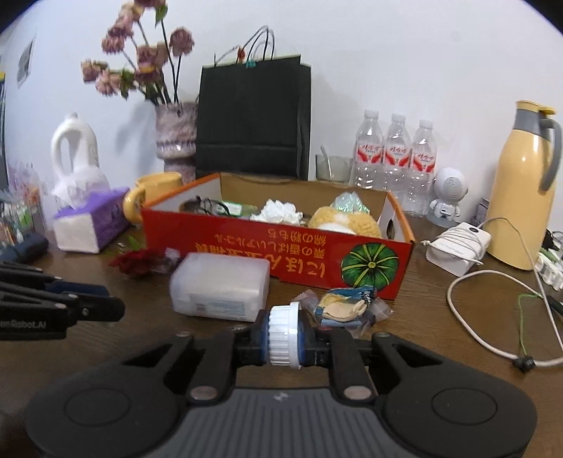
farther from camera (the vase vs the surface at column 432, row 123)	vase
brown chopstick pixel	not in the image
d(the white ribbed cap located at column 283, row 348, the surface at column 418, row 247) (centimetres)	37.2
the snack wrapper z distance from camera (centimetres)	21.6
